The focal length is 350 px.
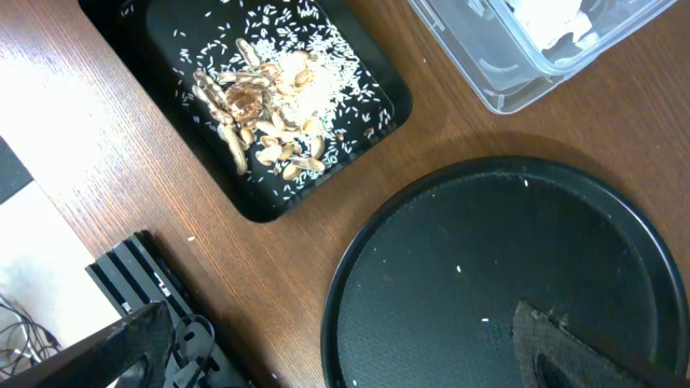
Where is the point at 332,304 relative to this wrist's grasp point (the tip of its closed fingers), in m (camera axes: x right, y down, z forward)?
(-0.013, 0.076, 0.256)

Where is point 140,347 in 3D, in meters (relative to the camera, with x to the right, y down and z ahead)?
(-0.047, 0.035, 0.080)

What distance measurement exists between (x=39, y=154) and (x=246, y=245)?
227mm

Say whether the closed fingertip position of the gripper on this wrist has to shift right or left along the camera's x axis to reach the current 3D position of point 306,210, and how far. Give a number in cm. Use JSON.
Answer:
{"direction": "left", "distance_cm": 3.9}

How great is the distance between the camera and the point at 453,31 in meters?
0.345

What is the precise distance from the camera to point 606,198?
348 millimetres

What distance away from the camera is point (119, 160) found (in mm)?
350

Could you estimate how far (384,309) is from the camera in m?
0.360

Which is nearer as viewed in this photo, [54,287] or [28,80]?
[28,80]

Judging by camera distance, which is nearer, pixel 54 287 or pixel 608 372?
pixel 608 372

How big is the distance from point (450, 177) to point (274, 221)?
6.95 inches

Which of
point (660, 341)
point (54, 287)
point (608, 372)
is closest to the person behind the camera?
point (608, 372)

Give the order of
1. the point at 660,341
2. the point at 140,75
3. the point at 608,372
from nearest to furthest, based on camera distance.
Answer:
the point at 608,372 < the point at 140,75 < the point at 660,341

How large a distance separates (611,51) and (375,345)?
1.277ft

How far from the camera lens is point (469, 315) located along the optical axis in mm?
362

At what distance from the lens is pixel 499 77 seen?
0.346 m

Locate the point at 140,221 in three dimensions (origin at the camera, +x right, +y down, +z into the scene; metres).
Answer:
(-0.209, 0.027, 0.354)

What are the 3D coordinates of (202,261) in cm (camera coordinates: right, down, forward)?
(-14.7, 6.8, 35.7)

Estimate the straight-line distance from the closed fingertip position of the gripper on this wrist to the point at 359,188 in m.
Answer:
0.265

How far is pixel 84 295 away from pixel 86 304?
3.1 centimetres

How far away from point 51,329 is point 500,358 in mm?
1472

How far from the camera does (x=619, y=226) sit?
0.358m

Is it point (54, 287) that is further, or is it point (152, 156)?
point (54, 287)

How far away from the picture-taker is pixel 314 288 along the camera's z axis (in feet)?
1.183

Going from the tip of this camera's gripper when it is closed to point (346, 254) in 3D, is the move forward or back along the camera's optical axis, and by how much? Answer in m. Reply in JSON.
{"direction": "forward", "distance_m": 0.253}

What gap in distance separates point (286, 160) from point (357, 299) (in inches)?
6.24

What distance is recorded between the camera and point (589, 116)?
35.8cm
